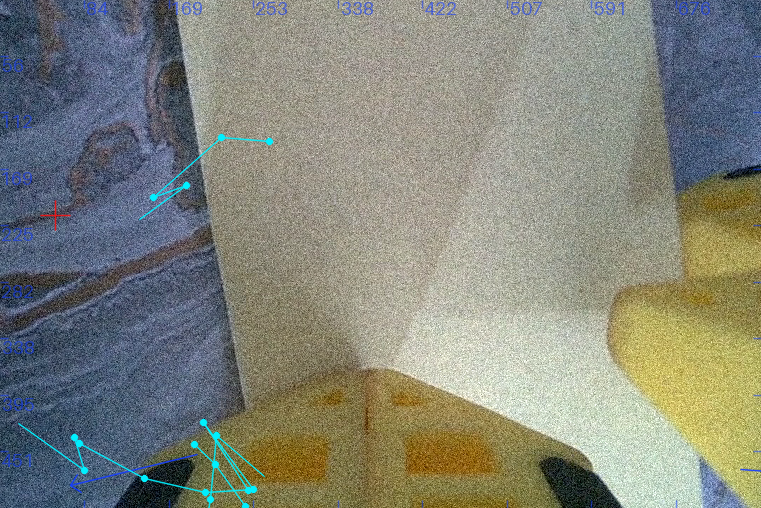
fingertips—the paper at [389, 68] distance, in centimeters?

5 cm

